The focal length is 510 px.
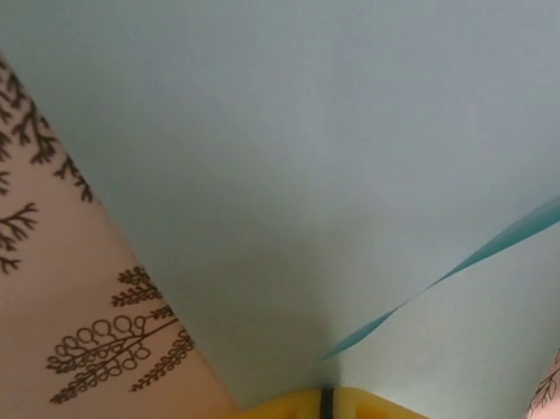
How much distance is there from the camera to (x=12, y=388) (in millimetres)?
67

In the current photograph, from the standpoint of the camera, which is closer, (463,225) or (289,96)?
(289,96)

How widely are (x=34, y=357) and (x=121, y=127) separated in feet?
0.106

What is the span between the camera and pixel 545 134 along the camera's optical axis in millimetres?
91

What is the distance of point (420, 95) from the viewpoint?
0.077 metres

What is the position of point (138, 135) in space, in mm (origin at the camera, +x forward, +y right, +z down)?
(62, -17, -9)

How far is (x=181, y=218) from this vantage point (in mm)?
68

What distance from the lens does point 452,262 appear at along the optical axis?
0.093 metres

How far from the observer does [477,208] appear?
3.57 inches

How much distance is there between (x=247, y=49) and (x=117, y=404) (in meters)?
0.053

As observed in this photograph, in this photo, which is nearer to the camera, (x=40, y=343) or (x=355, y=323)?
(x=40, y=343)

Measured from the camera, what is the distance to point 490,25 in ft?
0.254

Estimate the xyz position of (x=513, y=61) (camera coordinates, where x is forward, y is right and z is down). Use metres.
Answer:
(0.082, 0.039, -0.025)

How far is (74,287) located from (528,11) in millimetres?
79

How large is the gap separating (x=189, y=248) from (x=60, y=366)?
2.3 cm

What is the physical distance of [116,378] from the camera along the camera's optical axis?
0.073m

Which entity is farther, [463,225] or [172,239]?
[463,225]

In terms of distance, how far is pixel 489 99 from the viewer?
0.083 meters

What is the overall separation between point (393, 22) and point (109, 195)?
44 mm

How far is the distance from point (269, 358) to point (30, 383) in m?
0.035

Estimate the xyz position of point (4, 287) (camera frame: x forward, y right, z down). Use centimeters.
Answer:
(6.2, -3.3, 0.9)
